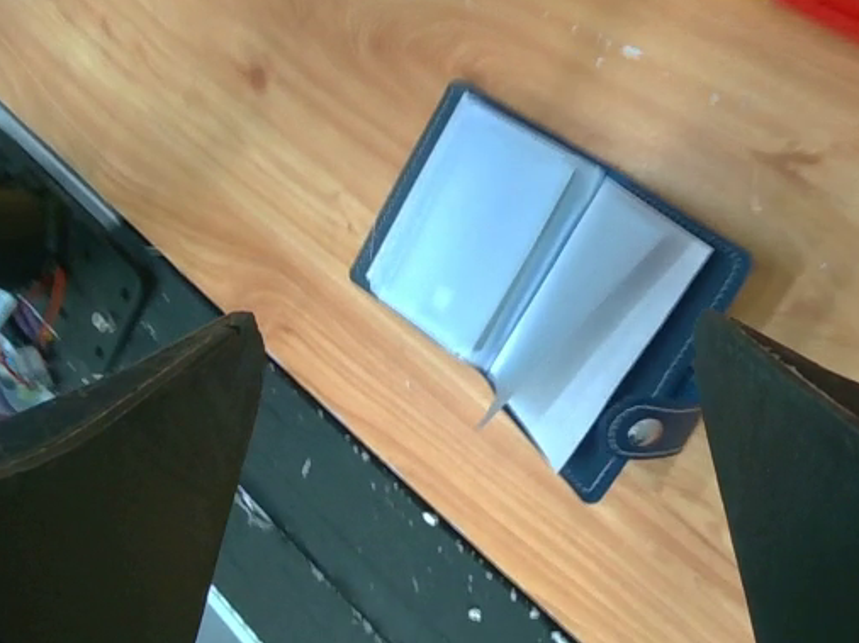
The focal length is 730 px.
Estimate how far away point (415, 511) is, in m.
0.328
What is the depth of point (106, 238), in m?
0.418
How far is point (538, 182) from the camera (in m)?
0.293
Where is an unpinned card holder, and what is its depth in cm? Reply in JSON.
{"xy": [550, 273], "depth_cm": 28.8}
